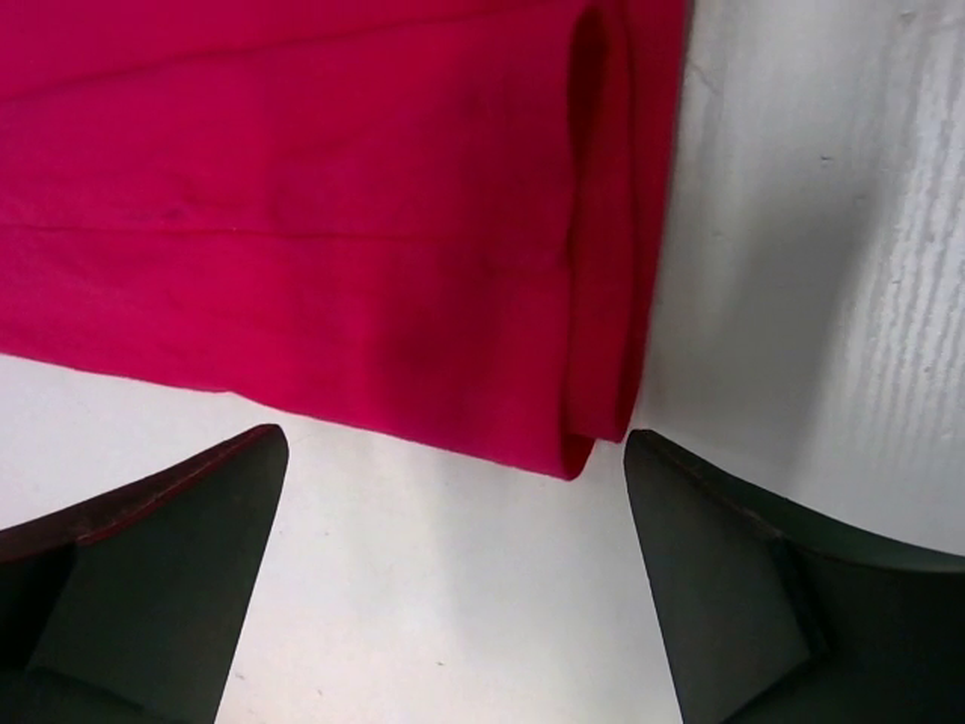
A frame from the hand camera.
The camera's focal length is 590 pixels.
Input: Is the fingertip distance to the crimson cloth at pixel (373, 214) shorter than 1 inch?
A. No
B. Yes
Output: A. No
